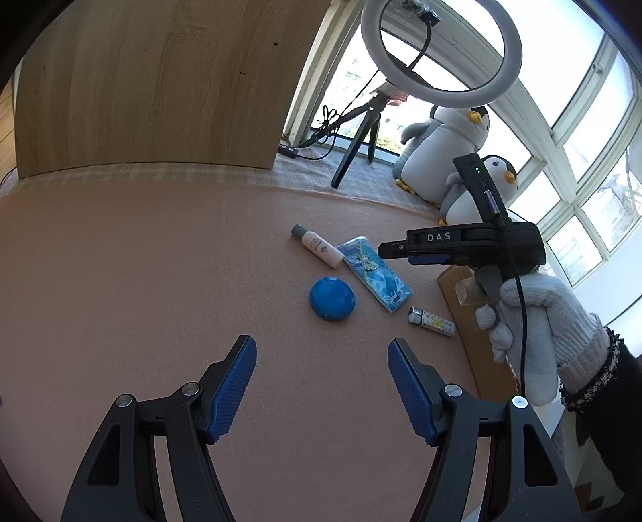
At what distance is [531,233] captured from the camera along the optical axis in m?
0.14

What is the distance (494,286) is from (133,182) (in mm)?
465

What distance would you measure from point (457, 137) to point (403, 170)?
151mm

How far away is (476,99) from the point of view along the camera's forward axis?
0.26 metres

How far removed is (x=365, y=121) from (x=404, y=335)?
0.36 metres

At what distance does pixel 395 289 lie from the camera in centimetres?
31.6

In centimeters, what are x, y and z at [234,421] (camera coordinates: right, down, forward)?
(-7.3, 12.1, 16.8)

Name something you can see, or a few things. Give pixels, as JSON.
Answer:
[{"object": "ring light", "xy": [441, 48]}]

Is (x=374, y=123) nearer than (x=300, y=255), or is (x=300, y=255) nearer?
(x=300, y=255)

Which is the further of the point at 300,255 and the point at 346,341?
the point at 300,255

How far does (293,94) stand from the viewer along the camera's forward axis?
0.969 ft

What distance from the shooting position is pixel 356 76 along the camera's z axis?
38.7 centimetres

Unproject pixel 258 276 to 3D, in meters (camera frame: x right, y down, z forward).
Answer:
(-0.069, 0.002, 0.259)

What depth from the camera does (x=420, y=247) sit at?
0.677 ft

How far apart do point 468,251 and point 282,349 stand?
0.19 m

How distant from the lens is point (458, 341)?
0.31m

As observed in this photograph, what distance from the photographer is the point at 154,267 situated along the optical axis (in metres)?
0.21
